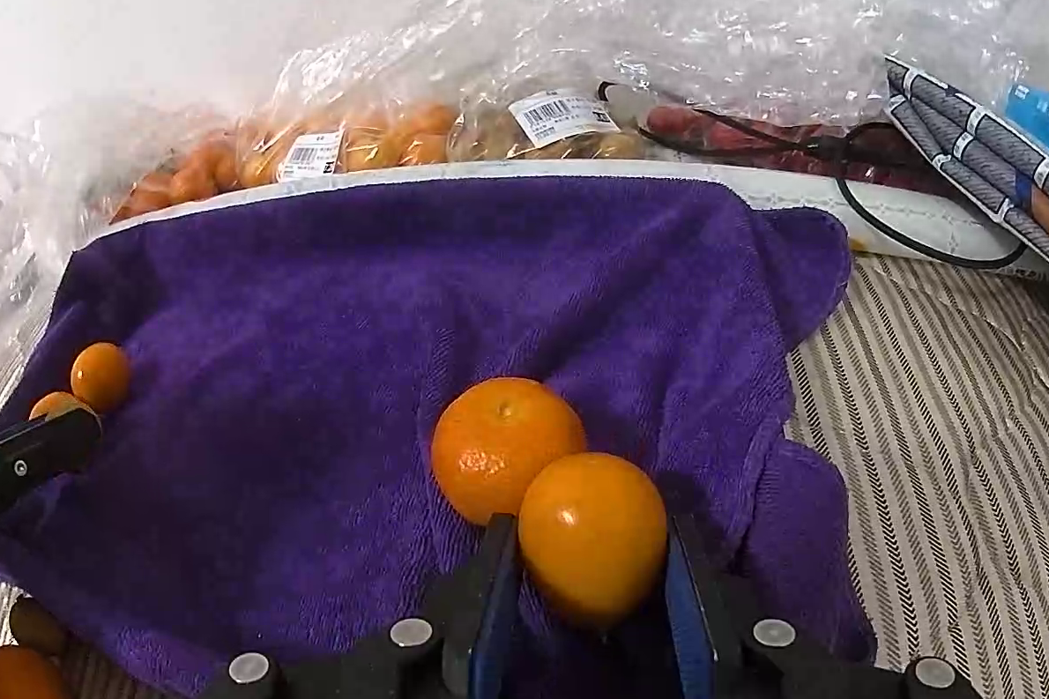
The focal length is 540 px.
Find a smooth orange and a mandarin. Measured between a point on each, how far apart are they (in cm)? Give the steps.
Smooth orange: at (592, 539), depth ≈ 10.4 cm
Mandarin: at (504, 445), depth ≈ 12.6 cm
Gap in the image plane ≈ 2.6 cm
Depth gap = 12.6 - 10.4 = 2.2 cm
Distance = sqrt(gap in the image plane^2 + depth gap^2) = sqrt(2.6^2 + 2.2^2) = 3.4 cm
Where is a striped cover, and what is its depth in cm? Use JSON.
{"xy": [977, 543], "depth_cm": 13.8}
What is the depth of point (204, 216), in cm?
22.8
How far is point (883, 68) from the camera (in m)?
0.215
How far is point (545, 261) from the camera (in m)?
0.212
